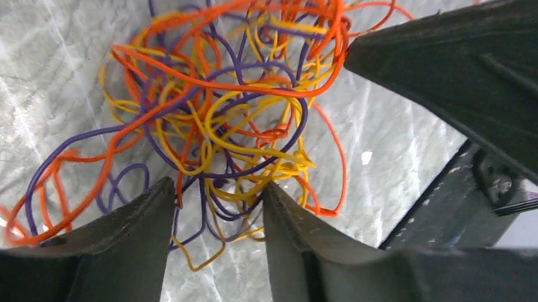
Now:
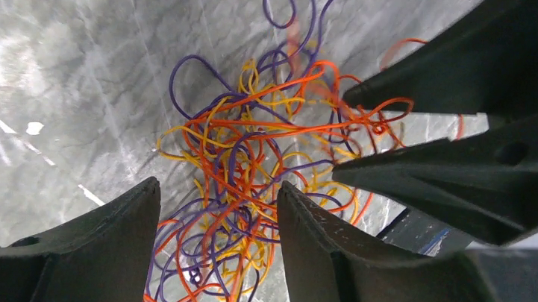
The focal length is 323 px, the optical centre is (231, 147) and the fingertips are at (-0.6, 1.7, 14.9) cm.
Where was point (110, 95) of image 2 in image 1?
[19, 95]
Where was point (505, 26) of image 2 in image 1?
out of view
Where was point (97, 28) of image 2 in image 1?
out of view
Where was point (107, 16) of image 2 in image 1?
[8, 0]
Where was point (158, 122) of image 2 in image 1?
[85, 127]
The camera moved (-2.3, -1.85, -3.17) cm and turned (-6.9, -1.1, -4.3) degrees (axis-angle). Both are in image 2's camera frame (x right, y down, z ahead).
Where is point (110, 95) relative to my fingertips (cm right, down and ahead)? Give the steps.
In image 1: (19, 95)
Lens distortion: small
Corrected for the turn = (19, 95) rotated by (6.9, 1.1, 4.3) degrees = (28, 39)
Parallax in x = 28 − 110 = -82 px
Pixels from centre = 28 − 231 = -203 px
Depth = (focal length × move right − pixels from centre × move ahead) ÷ parallax = (323 × (-2.3) − (-203) × (-3.17)) ÷ (-82) = (-742.9 − 643.51) ÷ (-82) = -1386.41 ÷ (-82) = 16.9 cm
Right of the camera = (x − centre x) × depth ÷ focal length = (110 − 231) × 16.9 ÷ 323 = -6.3 cm
Down from the camera = (y − centre y) × depth ÷ focal length = (95 − 147) × 16.9 ÷ 323 = -2.7 cm
From the fingertips = (right, down, depth) − fingertips = (-6.3, -2.7, 16.9) − (-0.6, 1.7, 14.9) = (-5.7, -4.4, 2.0) cm
Between the fingers? no
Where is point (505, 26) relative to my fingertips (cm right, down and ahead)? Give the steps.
In image 1: out of view, so can't triangulate
Depth by eye ≈ 13.4 cm
Right of the camera ≈ 11.5 cm
Down from the camera ≈ -5.1 cm
From the fingertips = (right, down, depth) − fingertips = (11.5, -5.1, 13.4) − (-0.6, 1.7, 14.9) = (12.1, -6.8, -1.5) cm
Between the fingers? no
